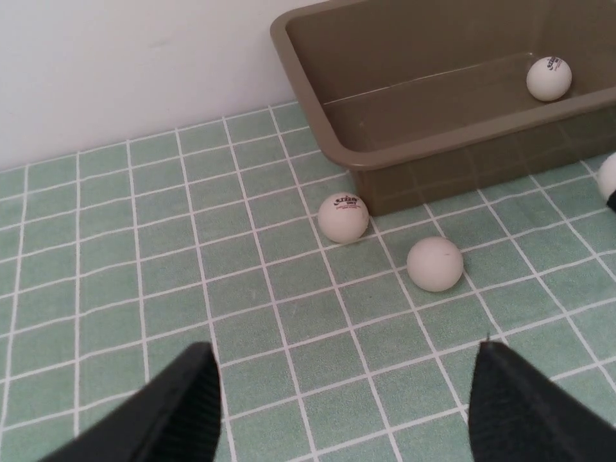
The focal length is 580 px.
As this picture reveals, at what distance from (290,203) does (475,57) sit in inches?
10.33

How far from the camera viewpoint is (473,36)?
1.909 feet

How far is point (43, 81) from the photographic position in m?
0.528

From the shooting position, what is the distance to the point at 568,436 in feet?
0.258

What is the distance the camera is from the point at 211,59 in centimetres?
55.3

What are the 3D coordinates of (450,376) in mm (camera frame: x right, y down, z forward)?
(93, 95, 376)

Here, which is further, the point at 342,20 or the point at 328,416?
the point at 342,20

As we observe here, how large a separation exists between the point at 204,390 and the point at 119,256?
0.399 meters

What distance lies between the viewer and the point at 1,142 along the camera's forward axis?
1.840 ft

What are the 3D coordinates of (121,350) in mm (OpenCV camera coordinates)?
(-132, 85, 418)

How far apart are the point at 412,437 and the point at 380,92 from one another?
362 mm

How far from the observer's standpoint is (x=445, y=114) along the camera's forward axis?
0.560 meters

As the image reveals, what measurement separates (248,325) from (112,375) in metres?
0.097

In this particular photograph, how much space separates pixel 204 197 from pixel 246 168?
0.049 meters

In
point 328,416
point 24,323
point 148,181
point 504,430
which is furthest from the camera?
point 148,181

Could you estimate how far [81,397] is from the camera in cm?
39.6

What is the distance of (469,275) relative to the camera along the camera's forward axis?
0.429 meters

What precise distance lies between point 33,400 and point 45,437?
0.031 meters

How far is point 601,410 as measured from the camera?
349 millimetres

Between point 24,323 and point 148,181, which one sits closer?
point 24,323

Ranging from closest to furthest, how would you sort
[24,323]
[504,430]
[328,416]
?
[504,430] < [328,416] < [24,323]

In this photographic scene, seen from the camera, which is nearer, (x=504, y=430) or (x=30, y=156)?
(x=504, y=430)

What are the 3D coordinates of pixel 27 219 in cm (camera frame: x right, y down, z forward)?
(-24.7, -1.0, 52.4)
